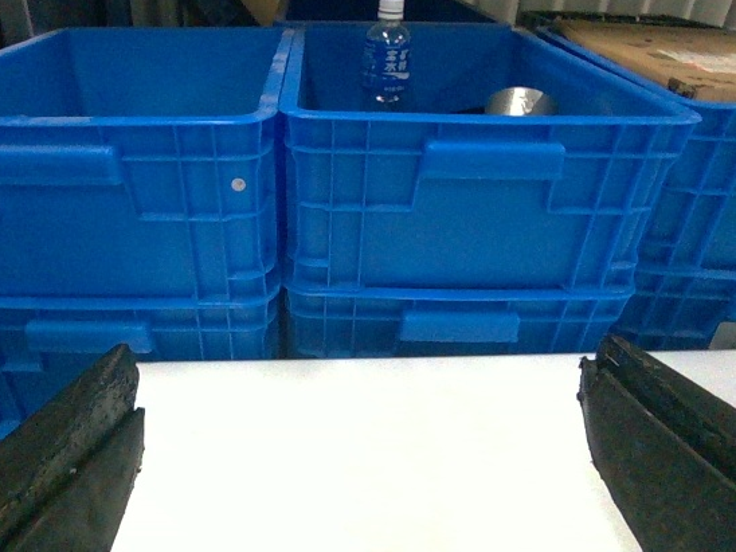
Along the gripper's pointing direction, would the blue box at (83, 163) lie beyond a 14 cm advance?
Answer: yes
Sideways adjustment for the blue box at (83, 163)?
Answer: left by 16.6 cm
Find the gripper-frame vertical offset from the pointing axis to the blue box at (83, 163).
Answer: down by 7.3 cm
